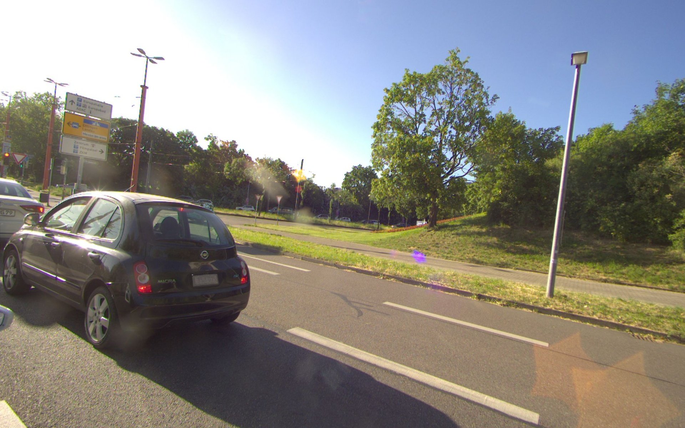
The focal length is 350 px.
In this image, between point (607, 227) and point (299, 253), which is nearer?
point (299, 253)

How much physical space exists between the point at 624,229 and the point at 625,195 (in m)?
2.17

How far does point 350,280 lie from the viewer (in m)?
9.53

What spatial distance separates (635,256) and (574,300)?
904 centimetres

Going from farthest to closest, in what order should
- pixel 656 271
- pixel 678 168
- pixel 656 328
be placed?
pixel 678 168
pixel 656 271
pixel 656 328

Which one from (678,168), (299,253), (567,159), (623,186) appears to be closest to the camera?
(567,159)

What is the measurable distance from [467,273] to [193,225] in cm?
1054

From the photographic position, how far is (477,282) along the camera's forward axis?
34.4 ft

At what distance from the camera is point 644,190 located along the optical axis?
16.8m

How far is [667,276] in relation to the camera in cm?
1353

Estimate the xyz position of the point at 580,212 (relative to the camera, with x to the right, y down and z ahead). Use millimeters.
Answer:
(12342, -562, 18393)

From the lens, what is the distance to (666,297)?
11.0 metres

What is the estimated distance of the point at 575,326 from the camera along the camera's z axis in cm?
751

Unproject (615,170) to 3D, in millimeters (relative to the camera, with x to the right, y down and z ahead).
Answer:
(14827, -2779, 19206)

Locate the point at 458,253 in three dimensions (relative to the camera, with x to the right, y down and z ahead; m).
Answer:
(5.94, 1.51, 18.22)

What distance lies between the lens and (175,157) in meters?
64.9

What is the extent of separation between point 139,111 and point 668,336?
34.1 m

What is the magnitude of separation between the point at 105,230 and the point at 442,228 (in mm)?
22346

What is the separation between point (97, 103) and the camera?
20338mm

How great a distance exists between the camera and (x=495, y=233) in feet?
66.6

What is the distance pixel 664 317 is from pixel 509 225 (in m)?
13.4

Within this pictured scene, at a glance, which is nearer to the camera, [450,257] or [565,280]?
[565,280]

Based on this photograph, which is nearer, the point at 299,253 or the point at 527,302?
the point at 527,302
